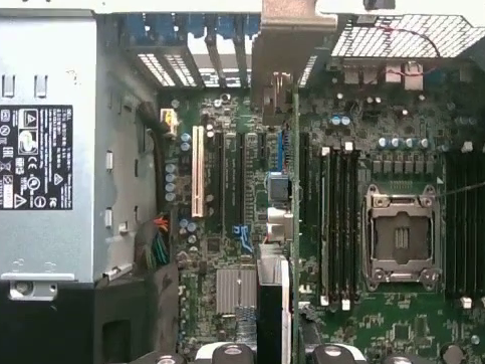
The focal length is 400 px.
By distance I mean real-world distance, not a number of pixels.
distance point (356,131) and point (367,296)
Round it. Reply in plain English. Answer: Around 16 cm.
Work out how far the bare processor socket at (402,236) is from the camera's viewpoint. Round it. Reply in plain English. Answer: About 37 cm from the camera.
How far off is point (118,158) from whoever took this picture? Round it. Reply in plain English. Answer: It's roughly 29 cm from the lens.
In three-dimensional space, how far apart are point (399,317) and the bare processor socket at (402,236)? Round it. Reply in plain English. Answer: Estimated: 8 cm.
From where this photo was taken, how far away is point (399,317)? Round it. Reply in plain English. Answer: I'd say 37 cm.
